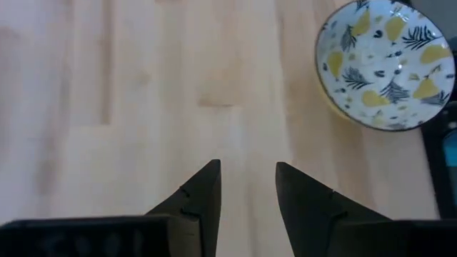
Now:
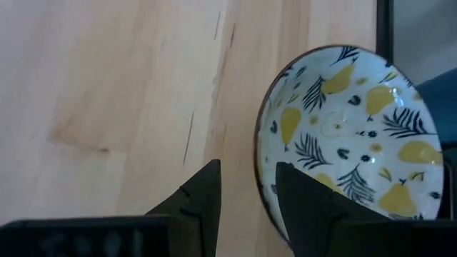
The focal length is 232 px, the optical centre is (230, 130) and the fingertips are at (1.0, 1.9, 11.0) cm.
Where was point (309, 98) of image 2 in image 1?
[344, 42]
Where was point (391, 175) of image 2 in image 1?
[418, 76]
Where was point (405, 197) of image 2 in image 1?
[430, 85]
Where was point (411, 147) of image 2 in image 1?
[428, 51]
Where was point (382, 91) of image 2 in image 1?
[395, 20]
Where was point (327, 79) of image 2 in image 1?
[353, 25]
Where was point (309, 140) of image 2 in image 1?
[352, 71]
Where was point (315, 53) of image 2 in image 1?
[341, 10]
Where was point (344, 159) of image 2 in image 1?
[381, 77]
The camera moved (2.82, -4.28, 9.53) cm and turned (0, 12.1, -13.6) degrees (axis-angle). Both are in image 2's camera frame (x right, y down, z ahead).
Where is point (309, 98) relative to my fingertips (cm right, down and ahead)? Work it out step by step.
Match in image 1: (344, 42)
Lens distortion: small
With the camera's turn undone = (344, 42) rotated by (0, -12.1, 13.6) degrees = (304, 71)
Disparity in y = 71 - 98 = -27 px
Pixels from centre = 71 - 130 = -59 px
Depth = (focal length * move down - pixels from centre * move ahead) / disparity = (232 * (-4.28) - (-59) * 9.53) / (-27) = (-992.96 - (-562.27)) / (-27) = -430.69 / (-27) = 16.0 cm
Right of the camera = (x - centre x) * depth / focal length = (309 - 230) * 16.0 / 232 = 5.4 cm
Down from the camera = (y - centre y) * depth / focal length = (98 - 130) * 16.0 / 232 = -2.2 cm
From the fingertips = (right, down, depth) - fingertips = (5.4, -2.2, 16.0) - (1.0, 1.9, 11.0) = (4.4, -4.1, 5.0) cm
Between the fingers? no
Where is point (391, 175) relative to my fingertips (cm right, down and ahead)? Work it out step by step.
Match in image 1: (418, 76)
Lens distortion: small
With the camera's turn undone = (418, 76) rotated by (0, -12.1, 13.6) degrees = (354, 118)
Disparity in y = 118 - 175 = -57 px
Pixels from centre = 118 - 130 = -12 px
Depth = (focal length * move down - pixels from centre * move ahead) / disparity = (232 * (-4.28) - (-12) * 9.53) / (-57) = (-992.96 - (-114.36)) / (-57) = -878.6 / (-57) = 15.4 cm
Right of the camera = (x - centre x) * depth / focal length = (391 - 230) * 15.4 / 232 = 10.7 cm
Down from the camera = (y - centre y) * depth / focal length = (175 - 130) * 15.4 / 232 = 3.0 cm
From the fingertips = (right, down, depth) - fingertips = (10.7, 3.0, 15.4) - (1.0, 1.9, 11.0) = (9.7, 1.1, 4.4) cm
Between the fingers? no
